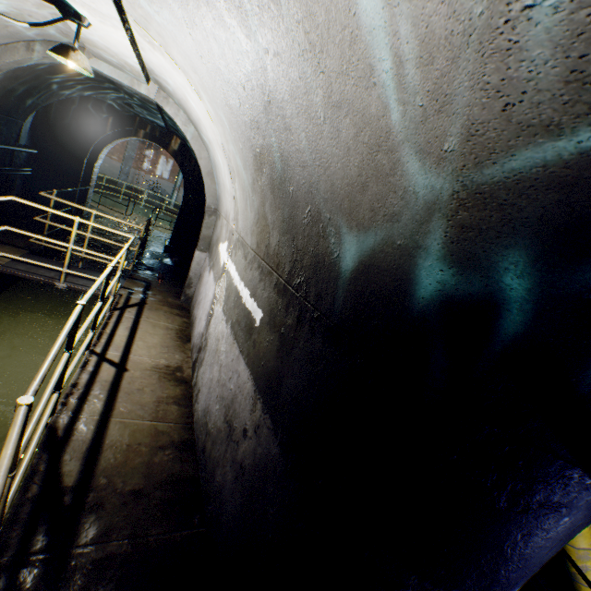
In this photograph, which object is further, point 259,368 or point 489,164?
point 259,368

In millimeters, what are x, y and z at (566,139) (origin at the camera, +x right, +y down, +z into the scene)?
(697, -400, 760)

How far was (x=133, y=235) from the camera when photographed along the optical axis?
14.3 meters

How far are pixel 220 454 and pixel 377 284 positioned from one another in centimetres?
225

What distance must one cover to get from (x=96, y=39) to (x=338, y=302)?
4.89 m

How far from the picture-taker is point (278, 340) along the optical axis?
220 cm

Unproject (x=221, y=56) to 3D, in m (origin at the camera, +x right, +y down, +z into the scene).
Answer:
(-0.51, -1.62, 2.01)

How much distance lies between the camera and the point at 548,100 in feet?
2.42

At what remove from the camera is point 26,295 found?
6293mm

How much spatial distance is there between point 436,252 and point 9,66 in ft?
23.1

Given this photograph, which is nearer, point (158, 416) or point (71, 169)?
point (158, 416)

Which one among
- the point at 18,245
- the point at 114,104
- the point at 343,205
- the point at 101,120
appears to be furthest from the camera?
the point at 101,120

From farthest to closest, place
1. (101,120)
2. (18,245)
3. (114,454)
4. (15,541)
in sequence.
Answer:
1. (101,120)
2. (18,245)
3. (114,454)
4. (15,541)

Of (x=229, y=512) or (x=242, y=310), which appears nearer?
(x=229, y=512)

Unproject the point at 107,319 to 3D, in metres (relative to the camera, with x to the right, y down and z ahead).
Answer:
(-3.10, 0.40, 4.87)

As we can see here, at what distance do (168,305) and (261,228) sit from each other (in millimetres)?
4461

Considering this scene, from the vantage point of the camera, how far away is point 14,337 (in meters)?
5.04

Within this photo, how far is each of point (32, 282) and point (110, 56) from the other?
16.6ft

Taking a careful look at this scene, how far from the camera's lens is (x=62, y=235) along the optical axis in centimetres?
759

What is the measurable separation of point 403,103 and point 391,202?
34 cm

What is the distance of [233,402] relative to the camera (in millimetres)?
2723

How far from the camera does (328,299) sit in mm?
1694

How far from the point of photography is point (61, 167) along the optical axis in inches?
406
